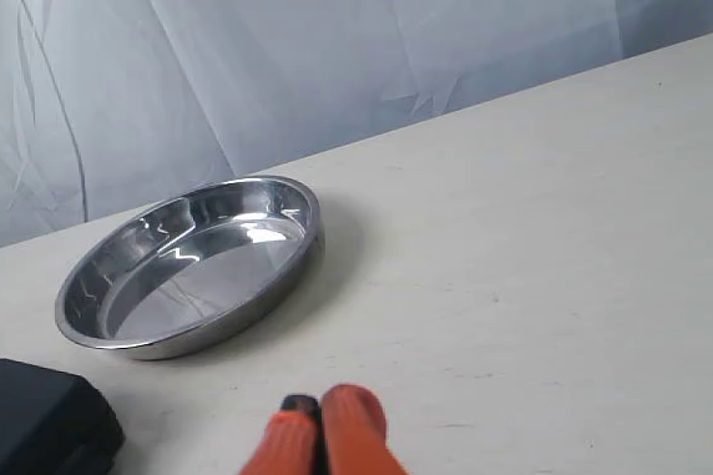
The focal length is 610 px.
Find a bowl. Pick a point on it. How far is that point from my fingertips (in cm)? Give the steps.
Where the fingertips would meet: at (320, 438), depth ≈ 12.0 cm
Bowl: at (192, 263), depth ≈ 57.9 cm
Forward = object depth − fingertip depth = 57.9 − 12.0 = 45.9 cm
Right of the fingertips ≈ -12.3 cm
Down from the fingertips ≈ -4.3 cm
Straight-line distance = √(forward² + right² + down²) = √(45.9² + (-12.3)² + (-4.3)²) = 47.7 cm
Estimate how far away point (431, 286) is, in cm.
44.3
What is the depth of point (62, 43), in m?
0.696
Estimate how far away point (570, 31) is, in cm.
67.9
